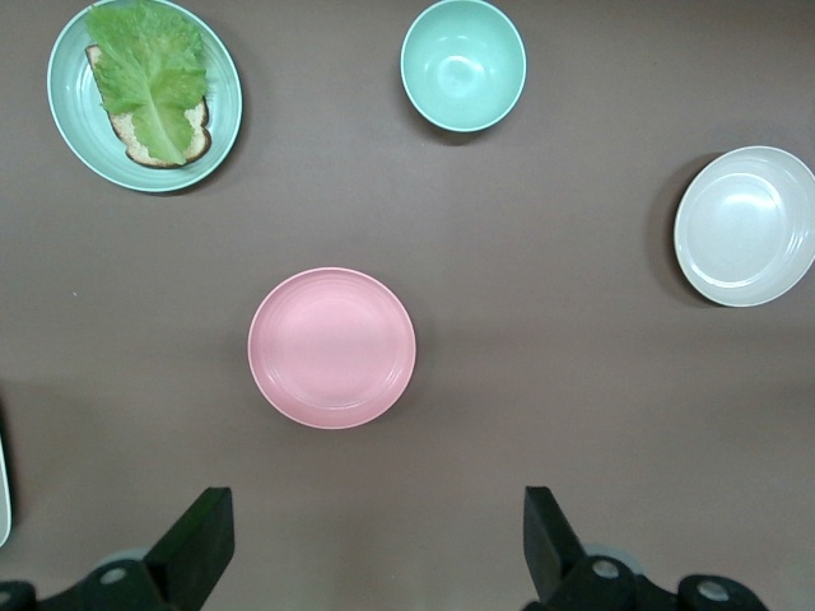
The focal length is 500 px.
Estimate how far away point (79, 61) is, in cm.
52.6
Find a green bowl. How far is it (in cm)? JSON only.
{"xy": [462, 47], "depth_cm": 54.8}
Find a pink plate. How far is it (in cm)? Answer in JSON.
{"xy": [333, 340], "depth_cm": 60.7}
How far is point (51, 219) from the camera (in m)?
0.56
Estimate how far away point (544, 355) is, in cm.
63.2
